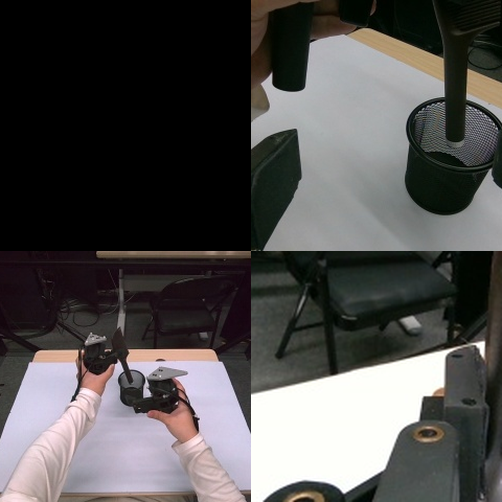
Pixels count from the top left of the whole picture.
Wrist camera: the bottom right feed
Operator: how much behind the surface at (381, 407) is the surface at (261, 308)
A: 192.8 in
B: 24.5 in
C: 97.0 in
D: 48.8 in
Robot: D
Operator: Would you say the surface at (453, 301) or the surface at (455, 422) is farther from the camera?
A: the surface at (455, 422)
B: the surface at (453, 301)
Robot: B
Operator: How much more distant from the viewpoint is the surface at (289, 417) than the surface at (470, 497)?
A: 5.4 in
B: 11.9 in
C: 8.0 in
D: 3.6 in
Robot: B
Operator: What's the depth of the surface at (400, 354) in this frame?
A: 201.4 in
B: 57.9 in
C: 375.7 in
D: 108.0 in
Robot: B
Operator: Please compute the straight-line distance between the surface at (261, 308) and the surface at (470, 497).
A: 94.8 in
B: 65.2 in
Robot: B
